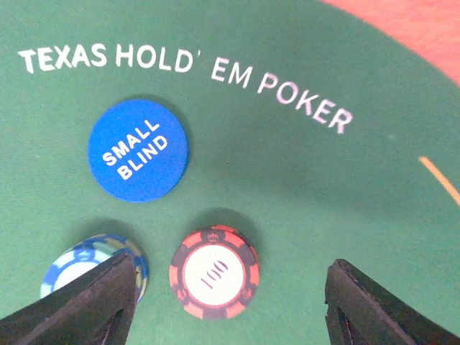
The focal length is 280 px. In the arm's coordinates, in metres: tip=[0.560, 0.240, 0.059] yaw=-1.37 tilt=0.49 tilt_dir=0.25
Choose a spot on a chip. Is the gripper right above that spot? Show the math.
Chip: at (214, 265)
Where the gripper would land: (235, 251)
Gap right in the image ≈ -0.009 m
Gap up in the image ≈ -0.006 m
Image right, in the arm's axes = (cos(yaw), sin(yaw)) = (cos(-1.37), sin(-1.37)) = (0.199, -0.980)
Image up, in the arm's axes = (-sin(yaw), cos(yaw)) = (0.980, 0.199)
Move = gap right × image right + gap up × image up = -0.009 × (0.199, -0.980) + (-0.006) × (0.980, 0.199) = (-0.008, 0.008) m
Goal = tip + move = (0.560, 0.240) + (-0.008, 0.008) = (0.552, 0.248) m
Distance to move = √((-0.008)² + 0.008²) = 0.011 m
Lined up (within 0.02 m)? 0.011 < 0.02, so yes
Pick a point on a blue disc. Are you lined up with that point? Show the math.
Blue disc: at (138, 147)
Where the gripper would land: (235, 251)
Gap right in the image ≈ -0.046 m
Gap up in the image ≈ 0.046 m
Image right, in the arm's axes = (cos(yaw), sin(yaw)) = (cos(-1.37), sin(-1.37)) = (0.199, -0.980)
Image up, in the arm's axes = (-sin(yaw), cos(yaw)) = (0.980, 0.199)
Move = gap right × image right + gap up × image up = -0.046 × (0.199, -0.980) + 0.046 × (0.980, 0.199) = (0.036, 0.054) m
Goal = tip + move = (0.560, 0.240) + (0.036, 0.054) = (0.596, 0.294) m
Distance to move = √(0.036² + 0.054²) = 0.065 m
Lined up (within 0.02 m)? 0.065 ≥ 0.02, so no
